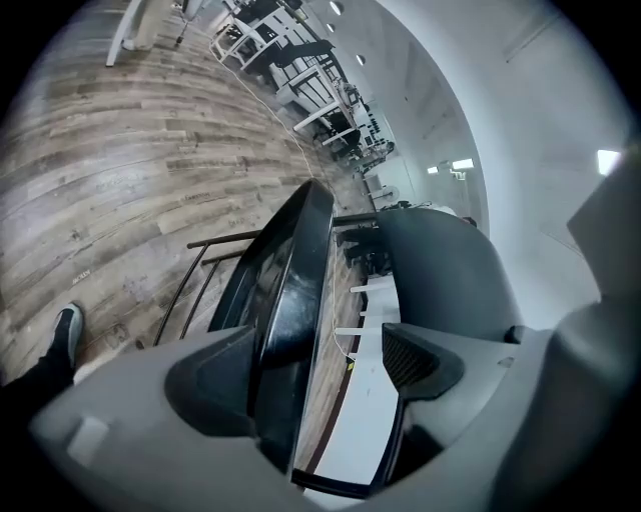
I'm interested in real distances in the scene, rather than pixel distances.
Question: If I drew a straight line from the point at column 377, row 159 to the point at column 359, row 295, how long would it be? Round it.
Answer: 14 ft

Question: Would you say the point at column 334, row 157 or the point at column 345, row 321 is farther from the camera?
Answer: the point at column 334, row 157

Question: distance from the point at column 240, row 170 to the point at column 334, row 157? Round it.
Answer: 10 ft

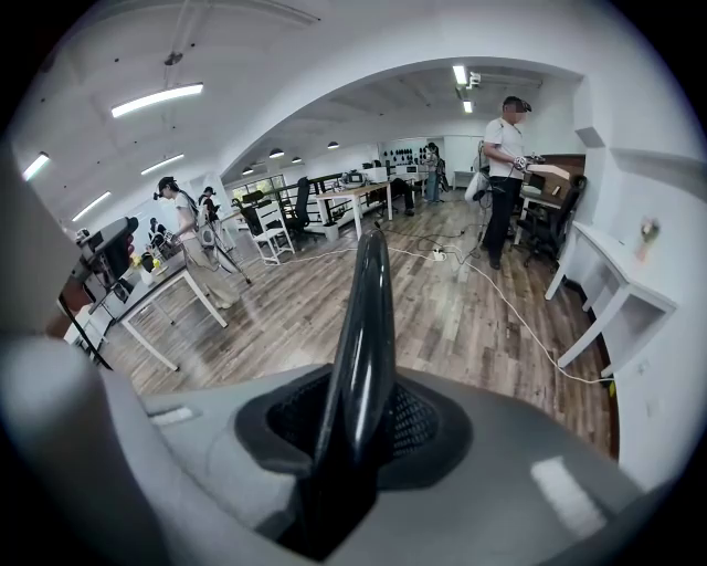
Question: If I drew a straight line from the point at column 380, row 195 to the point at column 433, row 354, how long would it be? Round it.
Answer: 12 ft

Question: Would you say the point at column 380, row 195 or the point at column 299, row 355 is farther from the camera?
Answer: the point at column 380, row 195

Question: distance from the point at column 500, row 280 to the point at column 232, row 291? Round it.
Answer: 10 ft

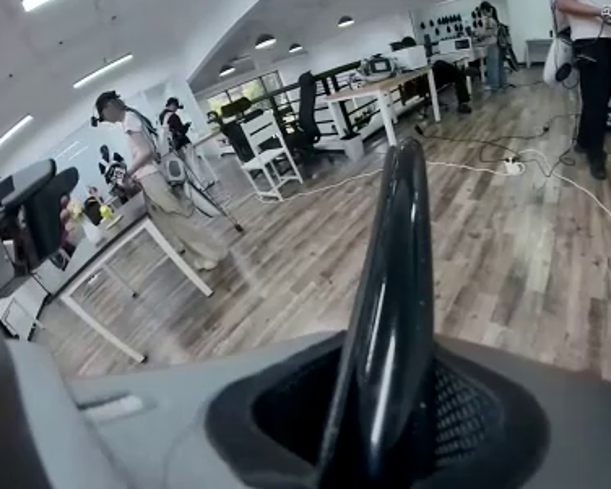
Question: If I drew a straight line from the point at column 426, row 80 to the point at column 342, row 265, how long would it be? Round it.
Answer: 11 ft

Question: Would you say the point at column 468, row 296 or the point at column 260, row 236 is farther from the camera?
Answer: the point at column 260, row 236

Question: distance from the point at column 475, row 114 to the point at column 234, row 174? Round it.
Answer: 14 ft

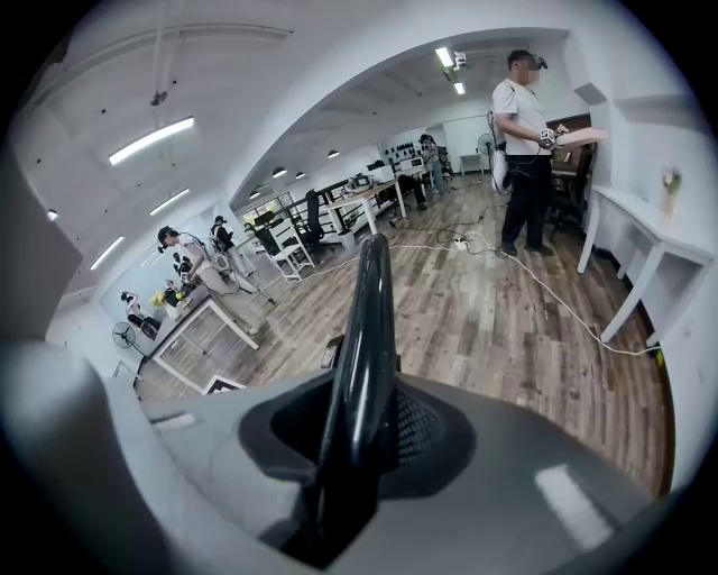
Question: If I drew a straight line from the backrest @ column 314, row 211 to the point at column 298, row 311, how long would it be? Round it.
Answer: 6 ft

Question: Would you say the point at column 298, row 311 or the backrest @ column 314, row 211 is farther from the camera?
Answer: the backrest @ column 314, row 211

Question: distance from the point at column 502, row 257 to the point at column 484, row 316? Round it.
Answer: 3 ft

